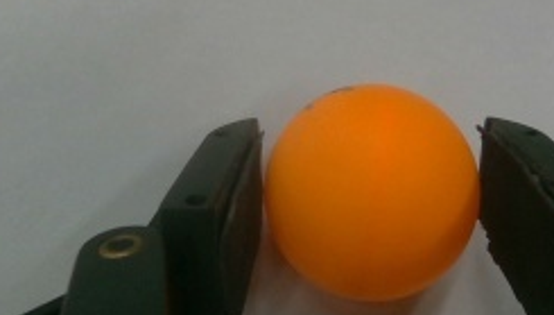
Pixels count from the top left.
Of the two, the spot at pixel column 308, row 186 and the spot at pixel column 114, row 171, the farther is the spot at pixel column 114, row 171.
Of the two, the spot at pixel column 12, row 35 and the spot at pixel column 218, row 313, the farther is the spot at pixel column 12, row 35.
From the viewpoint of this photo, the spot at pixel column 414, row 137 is 2.9 inches away.
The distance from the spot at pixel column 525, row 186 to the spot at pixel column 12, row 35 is 4.9 inches.
